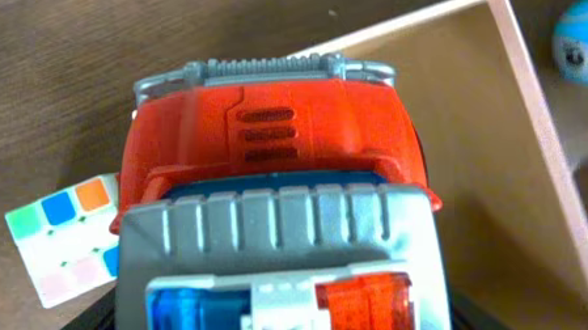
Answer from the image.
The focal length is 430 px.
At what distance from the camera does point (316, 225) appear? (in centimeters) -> Maybe 6.4 cm.
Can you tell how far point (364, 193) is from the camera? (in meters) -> I'd estimate 0.065 m.
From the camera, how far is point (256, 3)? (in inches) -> It's about 11.6 in away.
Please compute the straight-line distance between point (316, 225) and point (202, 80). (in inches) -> Roughly 1.4 in.
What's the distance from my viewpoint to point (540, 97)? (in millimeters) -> Around 211 mm.
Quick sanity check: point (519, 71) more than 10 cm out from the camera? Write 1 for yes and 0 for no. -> 1
